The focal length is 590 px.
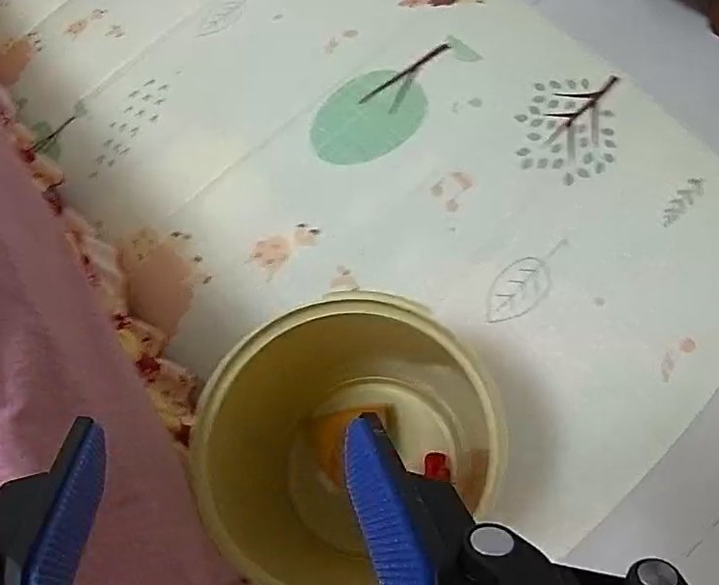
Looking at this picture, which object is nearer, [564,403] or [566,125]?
[564,403]

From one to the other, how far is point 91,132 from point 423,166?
0.614 m

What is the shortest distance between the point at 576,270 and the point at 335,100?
0.473 meters

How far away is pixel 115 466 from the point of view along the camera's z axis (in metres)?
0.365

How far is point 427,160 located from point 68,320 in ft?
1.976

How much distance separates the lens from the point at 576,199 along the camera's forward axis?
84.3 centimetres

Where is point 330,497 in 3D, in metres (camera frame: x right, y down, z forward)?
(-0.029, 0.262, 0.730)

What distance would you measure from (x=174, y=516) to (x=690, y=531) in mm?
687

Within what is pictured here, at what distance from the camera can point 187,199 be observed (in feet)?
3.029

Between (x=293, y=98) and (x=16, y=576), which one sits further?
(x=293, y=98)

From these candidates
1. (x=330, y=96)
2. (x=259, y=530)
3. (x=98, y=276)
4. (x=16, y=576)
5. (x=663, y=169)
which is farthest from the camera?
(x=330, y=96)

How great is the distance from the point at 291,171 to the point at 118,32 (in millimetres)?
559

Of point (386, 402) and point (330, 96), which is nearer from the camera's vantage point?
point (386, 402)

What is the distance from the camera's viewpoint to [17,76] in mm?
1090

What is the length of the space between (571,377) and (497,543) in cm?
74.0

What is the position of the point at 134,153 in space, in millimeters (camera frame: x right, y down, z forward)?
(-391, -247, 967)

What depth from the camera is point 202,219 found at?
35.68 inches

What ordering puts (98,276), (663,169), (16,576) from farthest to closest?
1. (663,169)
2. (98,276)
3. (16,576)

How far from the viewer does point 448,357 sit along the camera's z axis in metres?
0.556

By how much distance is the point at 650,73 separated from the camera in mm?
908

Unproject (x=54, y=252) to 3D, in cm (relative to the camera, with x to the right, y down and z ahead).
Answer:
(-31.5, -4.2, 55.5)

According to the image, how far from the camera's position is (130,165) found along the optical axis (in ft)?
3.155

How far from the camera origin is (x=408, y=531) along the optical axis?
0.290 feet
